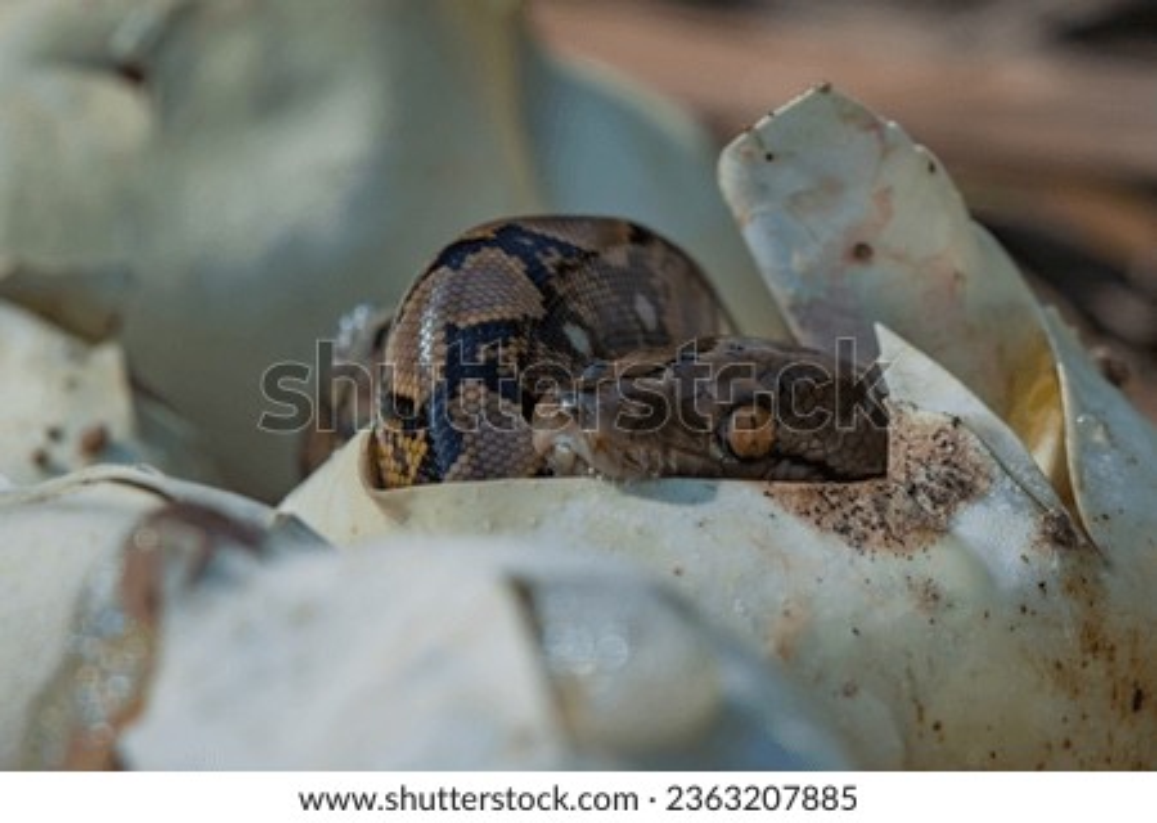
the cracked eggshell near (461,672) depth (from camera) (millimetres) ... 295
